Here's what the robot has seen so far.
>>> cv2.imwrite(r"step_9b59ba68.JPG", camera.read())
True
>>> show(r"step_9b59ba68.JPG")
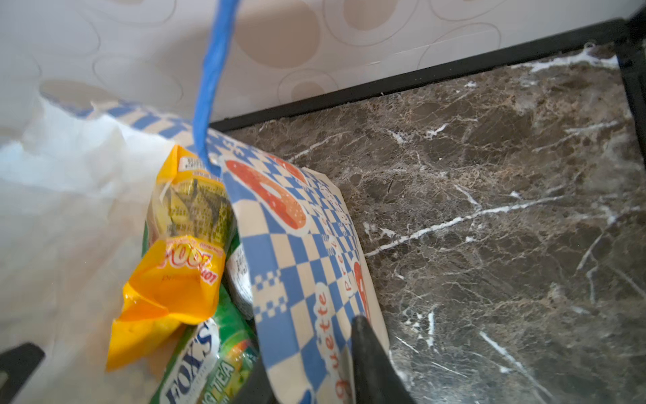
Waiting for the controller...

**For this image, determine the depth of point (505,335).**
~10.3 inches.

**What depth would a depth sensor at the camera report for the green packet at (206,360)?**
~6.6 inches.

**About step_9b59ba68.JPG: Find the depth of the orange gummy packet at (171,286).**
~6.2 inches.

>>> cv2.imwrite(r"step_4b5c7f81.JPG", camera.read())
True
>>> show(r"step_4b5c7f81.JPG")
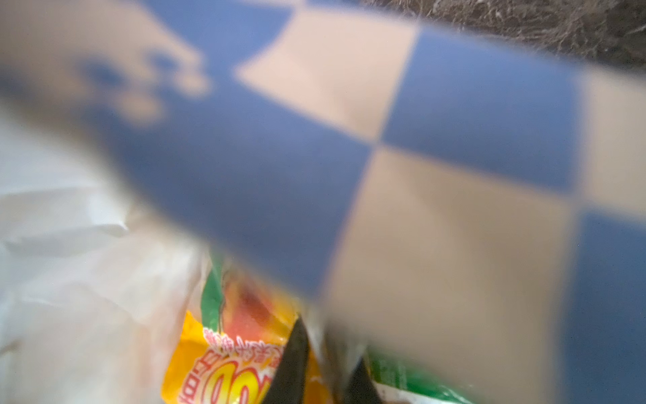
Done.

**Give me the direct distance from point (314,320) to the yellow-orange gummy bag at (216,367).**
~2.9 inches.

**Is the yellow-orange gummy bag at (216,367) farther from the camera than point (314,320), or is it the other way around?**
The yellow-orange gummy bag at (216,367).

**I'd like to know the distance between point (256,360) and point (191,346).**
~1.8 inches.

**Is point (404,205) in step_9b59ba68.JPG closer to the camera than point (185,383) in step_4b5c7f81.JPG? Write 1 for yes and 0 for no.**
0

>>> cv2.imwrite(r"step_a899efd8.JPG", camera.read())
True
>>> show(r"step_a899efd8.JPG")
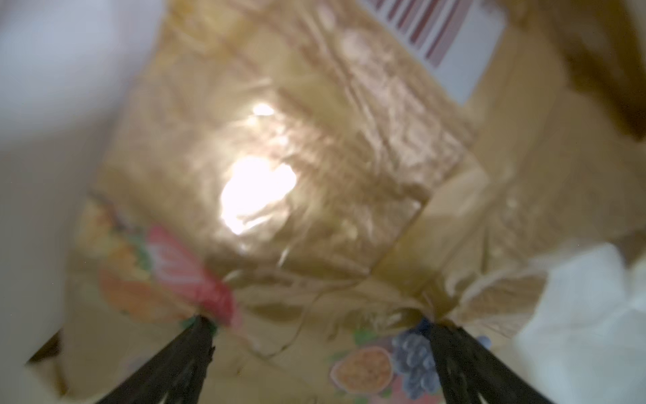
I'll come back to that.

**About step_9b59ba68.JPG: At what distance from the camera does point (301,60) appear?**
~12.3 inches.

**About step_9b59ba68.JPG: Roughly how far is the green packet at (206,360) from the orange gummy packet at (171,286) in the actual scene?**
~2.3 inches.

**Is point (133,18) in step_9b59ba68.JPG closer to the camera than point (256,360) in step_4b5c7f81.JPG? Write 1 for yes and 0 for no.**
0

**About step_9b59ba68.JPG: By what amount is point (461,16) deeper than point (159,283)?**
~4.1 inches.

